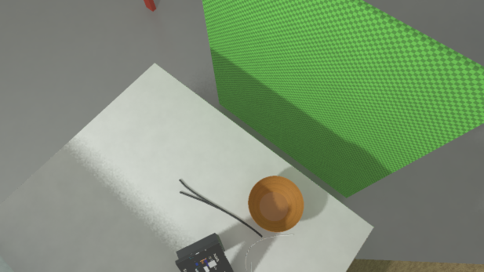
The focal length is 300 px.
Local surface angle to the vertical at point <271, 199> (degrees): 90
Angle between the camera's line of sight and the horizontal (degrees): 69
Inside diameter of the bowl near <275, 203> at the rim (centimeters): 18.8
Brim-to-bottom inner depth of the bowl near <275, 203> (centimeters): 7.6
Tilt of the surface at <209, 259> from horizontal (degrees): 54
